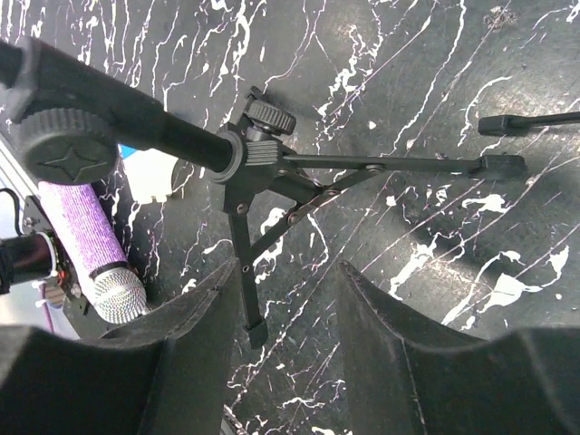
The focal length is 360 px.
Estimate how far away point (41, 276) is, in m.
0.47
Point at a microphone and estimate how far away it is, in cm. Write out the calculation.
Position in the image: (111, 287)
Edge pixels: (70, 259), (114, 236)
Span in pixels = √((114 − 70)² + (259 − 236)²) = 50 px
Real span ≈ 5.3 cm
Depth = focal length × real span / span in pixels = 360 × 5.3 / 50 = 38.2 cm
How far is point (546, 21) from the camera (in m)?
0.17
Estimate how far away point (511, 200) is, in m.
0.18
